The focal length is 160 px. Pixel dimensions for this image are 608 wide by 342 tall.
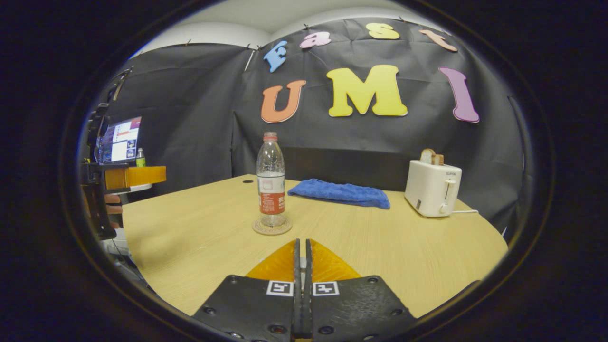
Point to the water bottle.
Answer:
(270,179)

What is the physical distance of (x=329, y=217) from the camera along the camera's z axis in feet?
1.258

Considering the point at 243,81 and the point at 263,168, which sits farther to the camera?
the point at 243,81

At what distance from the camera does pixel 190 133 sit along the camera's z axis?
30.07 inches

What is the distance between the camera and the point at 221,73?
0.798 metres

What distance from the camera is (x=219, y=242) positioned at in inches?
9.32

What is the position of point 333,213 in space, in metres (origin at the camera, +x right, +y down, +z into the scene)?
(0.078, 0.122, 0.410)

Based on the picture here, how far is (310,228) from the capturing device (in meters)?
0.324

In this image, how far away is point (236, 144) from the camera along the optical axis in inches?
38.49

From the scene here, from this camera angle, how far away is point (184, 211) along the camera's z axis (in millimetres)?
342

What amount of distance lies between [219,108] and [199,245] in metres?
1.058

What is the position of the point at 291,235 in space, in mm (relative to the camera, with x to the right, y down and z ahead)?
(-28, 144, 291)

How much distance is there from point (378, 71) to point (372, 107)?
0.232 metres

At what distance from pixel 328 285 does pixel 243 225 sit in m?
0.307

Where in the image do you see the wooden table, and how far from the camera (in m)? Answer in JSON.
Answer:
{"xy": [199, 237], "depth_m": 0.236}

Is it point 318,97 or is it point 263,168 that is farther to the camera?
point 318,97

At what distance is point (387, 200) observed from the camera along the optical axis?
460 millimetres

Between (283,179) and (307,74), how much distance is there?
0.778 m

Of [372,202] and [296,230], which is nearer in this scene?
[296,230]
